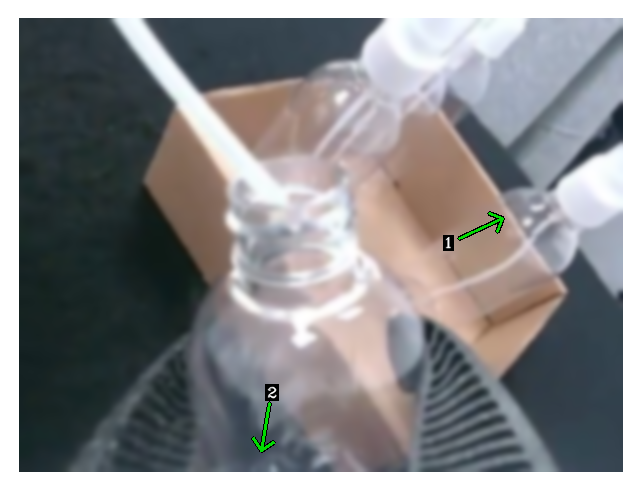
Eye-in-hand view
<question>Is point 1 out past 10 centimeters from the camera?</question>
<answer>yes</answer>
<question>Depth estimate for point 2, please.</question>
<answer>about 10.5 centimeters</answer>
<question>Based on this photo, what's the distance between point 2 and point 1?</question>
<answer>about 16.3 centimeters</answer>
